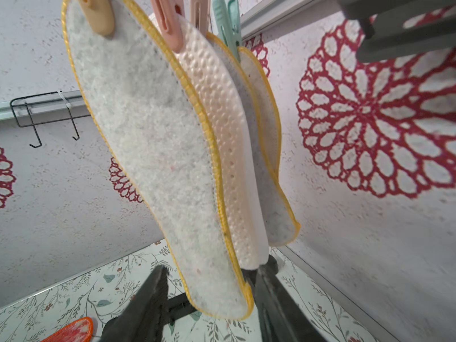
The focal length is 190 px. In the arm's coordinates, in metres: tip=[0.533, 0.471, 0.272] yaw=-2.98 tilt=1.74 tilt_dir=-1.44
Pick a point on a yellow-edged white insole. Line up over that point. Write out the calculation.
Yellow-edged white insole: at (153, 142)
Going straight down, the gripper lands: below the image
Error right in the image ≈ -0.026 m
Error up in the image ≈ 0.038 m
Image right, in the arm's axes = (cos(yaw), sin(yaw)) = (cos(-2.98), sin(-2.98)) = (-0.987, -0.161)
Image up, in the arm's axes = (-sin(yaw), cos(yaw)) = (0.161, -0.987)
Move = error right · image right + error up · image up = -0.026 · (-0.987, -0.161) + 0.038 · (0.161, -0.987) = (0.032, -0.033) m
Goal = tip + move = (0.533, 0.471) + (0.032, -0.033) = (0.565, 0.438) m
Distance to move = √(0.032² + (-0.033)²) = 0.046 m
Already lined up (within 0.02 m)? 0.046 ≥ 0.02, so no
